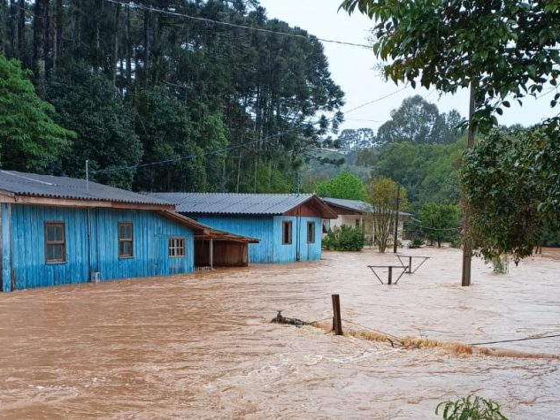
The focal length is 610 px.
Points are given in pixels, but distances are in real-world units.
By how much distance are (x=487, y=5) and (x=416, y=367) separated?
6.18m

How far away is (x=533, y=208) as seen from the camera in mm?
7683

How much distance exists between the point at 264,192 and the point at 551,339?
43.9 metres

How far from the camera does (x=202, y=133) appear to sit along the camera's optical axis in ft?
142

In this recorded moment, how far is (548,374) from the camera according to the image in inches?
369

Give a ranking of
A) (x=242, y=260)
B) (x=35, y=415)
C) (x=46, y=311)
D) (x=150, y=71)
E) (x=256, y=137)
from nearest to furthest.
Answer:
1. (x=35, y=415)
2. (x=46, y=311)
3. (x=242, y=260)
4. (x=150, y=71)
5. (x=256, y=137)

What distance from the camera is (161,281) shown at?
2083 cm

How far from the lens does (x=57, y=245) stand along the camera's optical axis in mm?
18410

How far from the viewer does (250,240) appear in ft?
87.4

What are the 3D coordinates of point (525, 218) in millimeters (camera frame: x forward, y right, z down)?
(7898, 3193, 115)

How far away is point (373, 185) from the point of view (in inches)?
1704

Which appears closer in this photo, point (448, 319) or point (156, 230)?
point (448, 319)

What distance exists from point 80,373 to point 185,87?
39.0 meters

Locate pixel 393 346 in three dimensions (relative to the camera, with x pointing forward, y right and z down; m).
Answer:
(11.16, 2.08, 2.51)

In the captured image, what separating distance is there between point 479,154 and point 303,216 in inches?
957

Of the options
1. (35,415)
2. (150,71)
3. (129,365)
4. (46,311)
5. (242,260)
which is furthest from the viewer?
(150,71)

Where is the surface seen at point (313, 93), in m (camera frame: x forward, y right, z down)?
(58.17, 3.22, -11.19)

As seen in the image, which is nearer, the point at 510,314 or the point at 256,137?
the point at 510,314

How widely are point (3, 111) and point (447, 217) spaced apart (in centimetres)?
3386

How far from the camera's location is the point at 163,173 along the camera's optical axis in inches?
1585

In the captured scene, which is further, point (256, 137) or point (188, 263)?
point (256, 137)

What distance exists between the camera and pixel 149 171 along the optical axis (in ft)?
129

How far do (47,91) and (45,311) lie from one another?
73.4 feet
